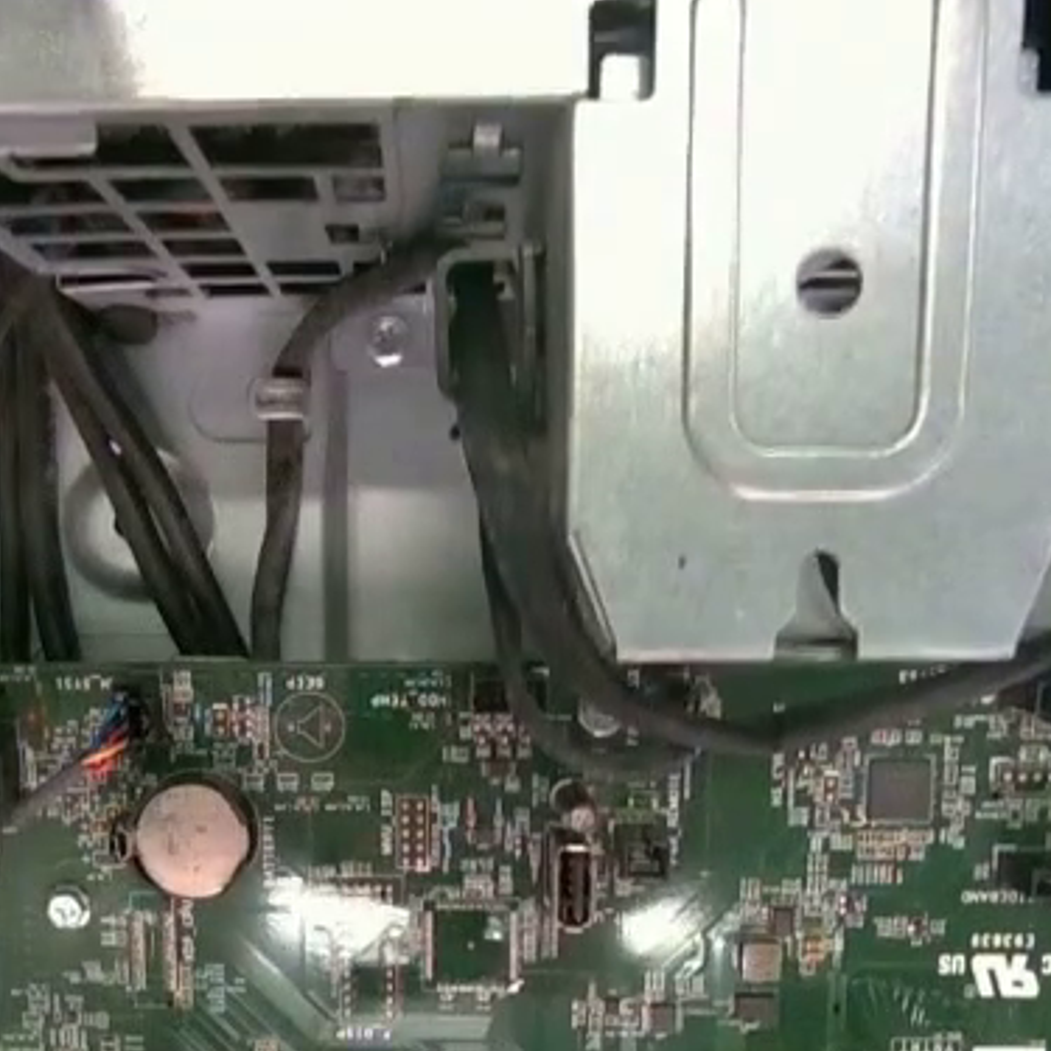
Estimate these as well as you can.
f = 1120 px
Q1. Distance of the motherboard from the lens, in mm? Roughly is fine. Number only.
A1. 197

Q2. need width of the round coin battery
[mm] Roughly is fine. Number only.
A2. 21

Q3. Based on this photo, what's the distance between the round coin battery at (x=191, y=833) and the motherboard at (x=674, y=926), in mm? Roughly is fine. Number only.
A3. 86

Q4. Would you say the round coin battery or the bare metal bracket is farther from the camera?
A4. round coin battery

